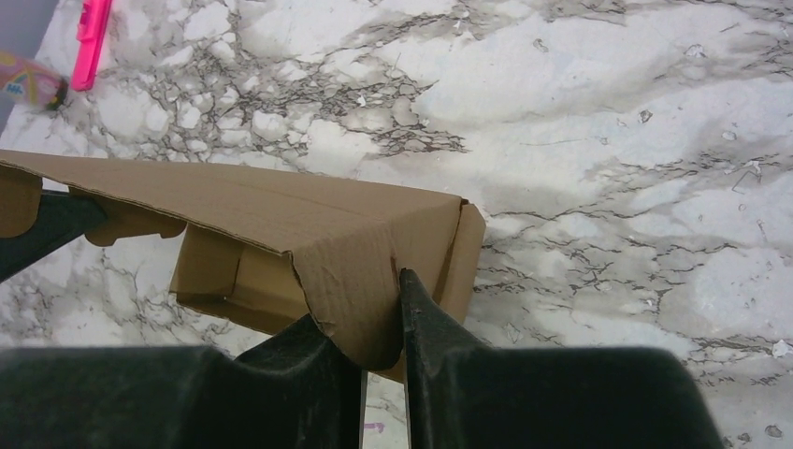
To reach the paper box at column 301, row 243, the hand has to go left.
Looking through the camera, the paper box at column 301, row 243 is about 3.5in away.
